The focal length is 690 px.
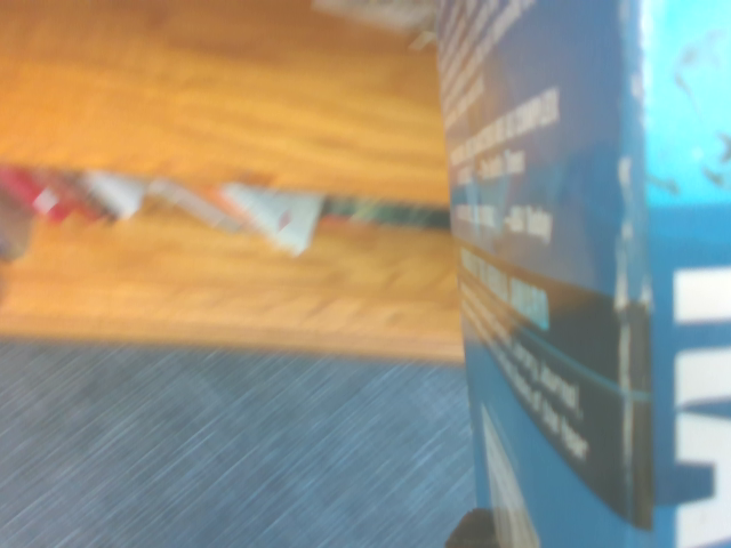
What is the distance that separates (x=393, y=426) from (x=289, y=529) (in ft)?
0.725

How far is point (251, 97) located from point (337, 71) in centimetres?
9.4

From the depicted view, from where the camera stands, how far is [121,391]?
106.6cm

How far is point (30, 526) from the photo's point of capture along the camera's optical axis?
0.987m

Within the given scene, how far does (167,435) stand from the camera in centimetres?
105.6

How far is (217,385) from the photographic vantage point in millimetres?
1092

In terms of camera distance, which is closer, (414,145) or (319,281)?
(414,145)

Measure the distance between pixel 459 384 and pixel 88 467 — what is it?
0.586m

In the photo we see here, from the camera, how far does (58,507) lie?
1001 millimetres

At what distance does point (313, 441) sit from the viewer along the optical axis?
108.8 cm

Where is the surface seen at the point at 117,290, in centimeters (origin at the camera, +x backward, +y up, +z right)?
(-102.6, -3.4, -36.8)

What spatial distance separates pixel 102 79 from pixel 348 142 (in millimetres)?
262

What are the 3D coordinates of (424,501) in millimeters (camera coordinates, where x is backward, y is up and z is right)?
(-1084, -365, 89)

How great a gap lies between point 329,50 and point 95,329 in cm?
56.2

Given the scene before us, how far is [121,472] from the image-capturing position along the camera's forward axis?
1.029 m

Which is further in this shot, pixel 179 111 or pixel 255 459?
pixel 255 459

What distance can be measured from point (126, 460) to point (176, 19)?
2.130 feet

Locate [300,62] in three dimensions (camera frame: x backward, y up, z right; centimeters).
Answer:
(-69.9, 20.7, -6.7)

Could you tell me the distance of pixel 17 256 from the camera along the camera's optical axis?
3.277ft

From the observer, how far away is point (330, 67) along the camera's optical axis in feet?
2.280
